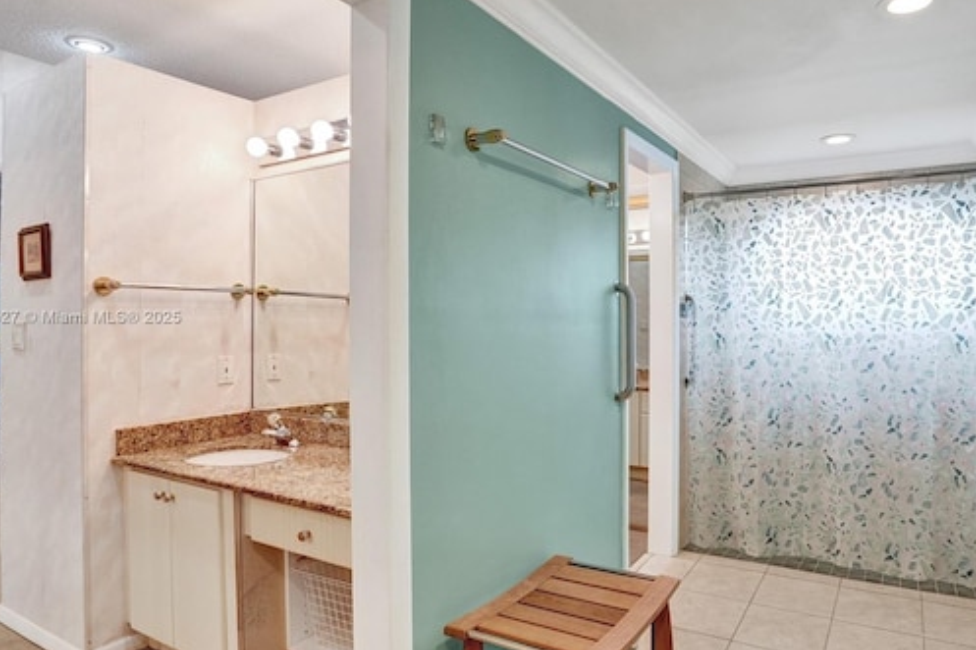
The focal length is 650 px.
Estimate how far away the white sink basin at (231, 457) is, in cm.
253.5
